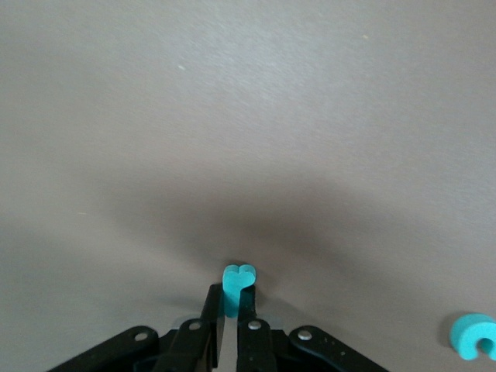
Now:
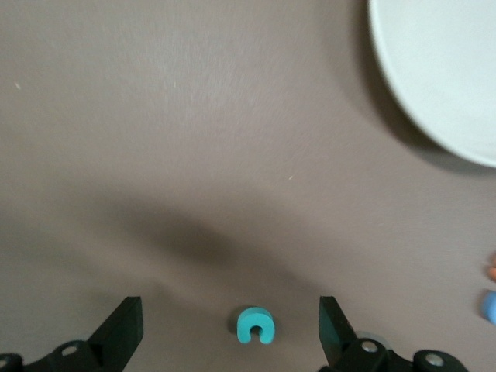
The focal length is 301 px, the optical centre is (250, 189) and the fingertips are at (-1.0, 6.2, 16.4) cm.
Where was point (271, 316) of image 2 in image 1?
out of view
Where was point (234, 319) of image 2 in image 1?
[445, 331]
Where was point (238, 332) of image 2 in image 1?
[458, 347]
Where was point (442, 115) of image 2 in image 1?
out of view
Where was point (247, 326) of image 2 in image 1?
[470, 340]
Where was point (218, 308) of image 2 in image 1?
[419, 319]
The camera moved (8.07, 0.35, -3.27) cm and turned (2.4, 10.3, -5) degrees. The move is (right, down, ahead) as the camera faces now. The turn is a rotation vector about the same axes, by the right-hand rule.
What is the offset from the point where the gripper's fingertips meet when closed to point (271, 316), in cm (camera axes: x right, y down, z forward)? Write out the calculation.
Match in image 1: out of view, so can't triangulate
Depth ≈ 19.8 cm
Right of the camera = (x - centre x) · depth / focal length = (271 - 250) · 19.8 / 301 = 1.4 cm
Down from the camera = (y - centre y) · depth / focal length = (316 - 189) · 19.8 / 301 = 8.4 cm
From the fingertips = (right, down, depth) - fingertips = (1.4, 8.4, 19.8) - (-1.0, 6.2, 16.4) = (2.4, 2.2, 3.4) cm
Between the fingers? no
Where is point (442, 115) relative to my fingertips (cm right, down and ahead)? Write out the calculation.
Match in image 1: out of view, so can't triangulate
Depth ≈ 18.2 cm
Right of the camera = (x - centre x) · depth / focal length = (442 - 250) · 18.2 / 301 = 11.6 cm
Down from the camera = (y - centre y) · depth / focal length = (115 - 189) · 18.2 / 301 = -4.5 cm
From the fingertips = (right, down, depth) - fingertips = (11.6, -4.5, 18.2) - (-1.0, 6.2, 16.4) = (12.6, -10.7, 1.8) cm
Between the fingers? no
